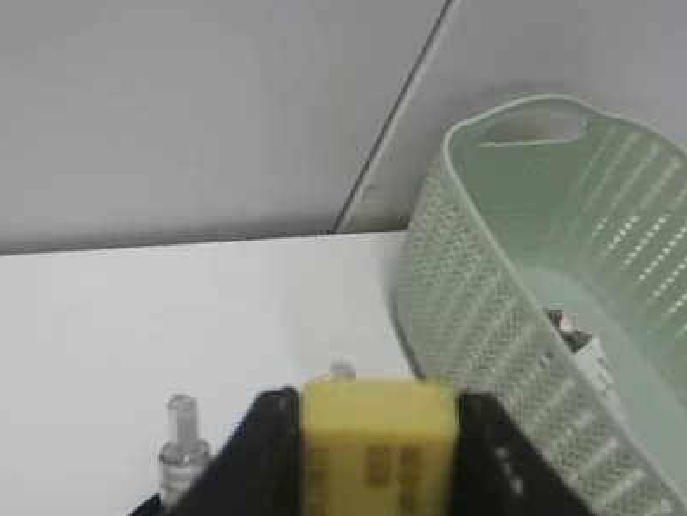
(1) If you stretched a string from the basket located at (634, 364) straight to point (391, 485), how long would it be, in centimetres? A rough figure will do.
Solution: I'd say 34 cm.
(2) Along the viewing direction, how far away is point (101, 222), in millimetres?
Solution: I'd say 357 mm.
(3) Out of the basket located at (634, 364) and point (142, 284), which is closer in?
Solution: Point (142, 284), I think.
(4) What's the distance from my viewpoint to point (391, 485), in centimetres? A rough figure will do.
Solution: About 11 cm.
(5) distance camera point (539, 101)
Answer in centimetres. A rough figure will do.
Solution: It's roughly 36 cm from the lens.
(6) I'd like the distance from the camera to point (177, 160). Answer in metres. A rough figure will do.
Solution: Maybe 0.35 m.
